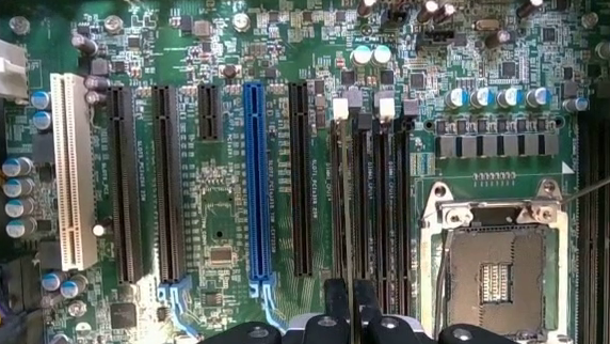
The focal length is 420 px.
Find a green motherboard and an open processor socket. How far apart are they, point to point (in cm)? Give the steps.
Green motherboard: at (221, 223), depth ≈ 20.2 cm
Open processor socket: at (498, 267), depth ≈ 21.0 cm
Gap in the image plane ≈ 13.9 cm
Depth gap = 21.0 − 20.2 = 0.8 cm
Total distance = √(gap in the image plane² + depth gap²) = √(13.9² + 0.8²) = 13.9 cm
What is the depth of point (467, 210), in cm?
20.6
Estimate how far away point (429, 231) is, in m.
0.206
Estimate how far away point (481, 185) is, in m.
0.208
